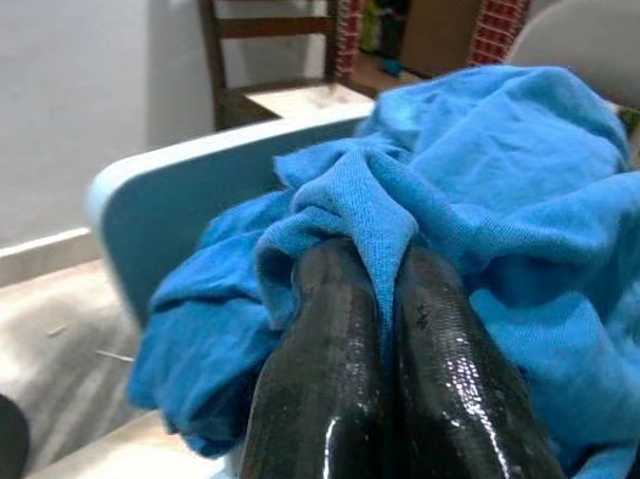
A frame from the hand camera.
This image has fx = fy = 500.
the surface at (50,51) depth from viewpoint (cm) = 95.8
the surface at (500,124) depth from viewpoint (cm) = 16.4
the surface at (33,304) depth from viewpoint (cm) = 108.8
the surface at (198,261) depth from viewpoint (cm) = 27.5
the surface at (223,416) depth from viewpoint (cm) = 24.9
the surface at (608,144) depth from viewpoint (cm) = 17.1
